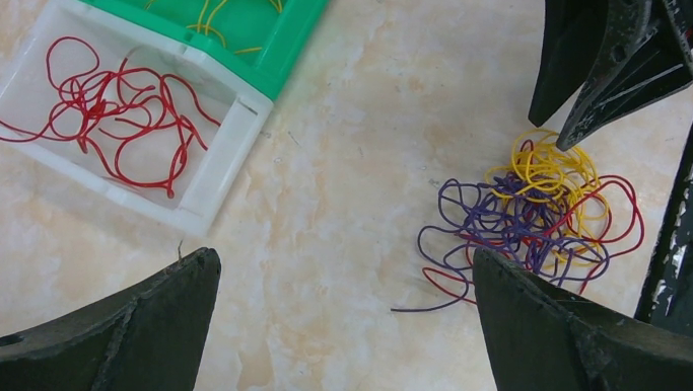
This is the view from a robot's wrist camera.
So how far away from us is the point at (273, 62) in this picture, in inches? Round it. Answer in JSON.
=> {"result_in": 14}
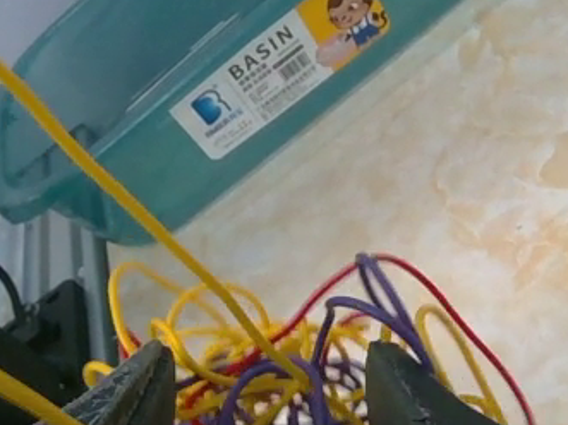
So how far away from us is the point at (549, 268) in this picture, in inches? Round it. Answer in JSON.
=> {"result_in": 11}
